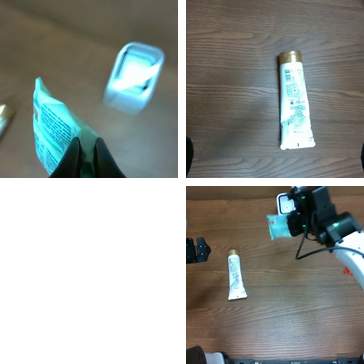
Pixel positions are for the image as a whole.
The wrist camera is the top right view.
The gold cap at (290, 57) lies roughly 25.8 centimetres from the fingertips.
